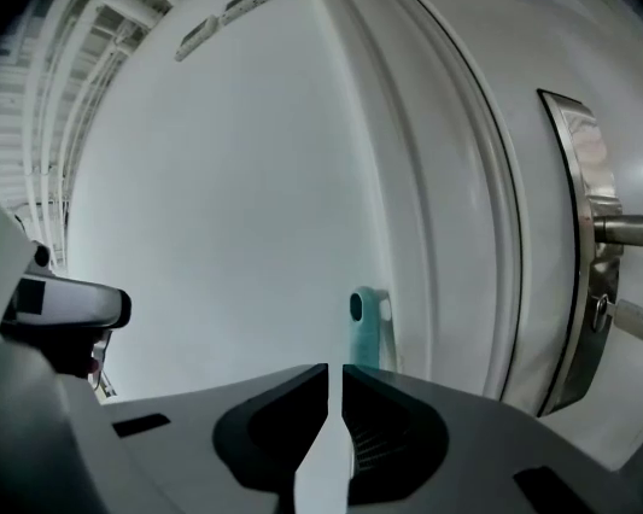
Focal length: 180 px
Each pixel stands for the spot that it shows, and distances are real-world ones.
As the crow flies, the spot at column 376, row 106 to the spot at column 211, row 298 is 22.5 centimeters.
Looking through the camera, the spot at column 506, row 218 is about 9.3 centimeters away.
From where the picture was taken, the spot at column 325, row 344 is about 15.1 centimeters away.
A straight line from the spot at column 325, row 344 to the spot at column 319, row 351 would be 1.0 centimeters long.
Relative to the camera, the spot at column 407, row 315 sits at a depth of 10.5 centimeters.
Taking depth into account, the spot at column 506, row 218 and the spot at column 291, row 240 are 16.9 centimeters apart.
